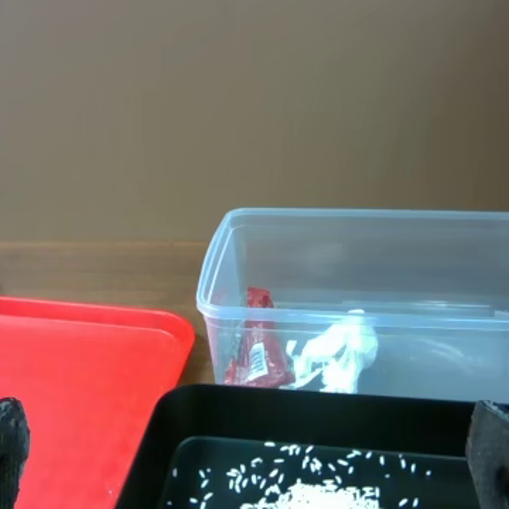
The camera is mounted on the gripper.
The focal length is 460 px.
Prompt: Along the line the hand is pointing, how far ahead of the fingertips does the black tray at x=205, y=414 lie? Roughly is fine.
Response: Approximately 7 inches.

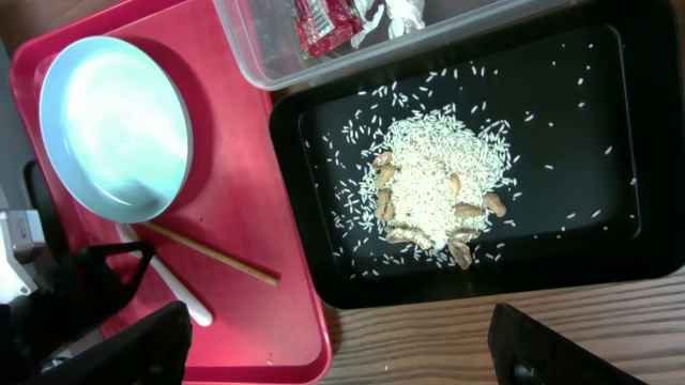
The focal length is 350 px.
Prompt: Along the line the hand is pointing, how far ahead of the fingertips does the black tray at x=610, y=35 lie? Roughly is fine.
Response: Approximately 8 inches.

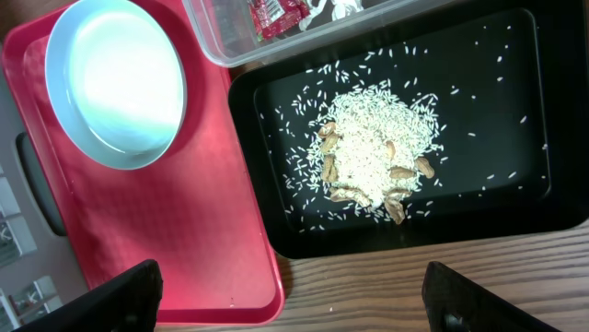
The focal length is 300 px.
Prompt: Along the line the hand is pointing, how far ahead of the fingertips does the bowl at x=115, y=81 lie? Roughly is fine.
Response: Approximately 11 inches.

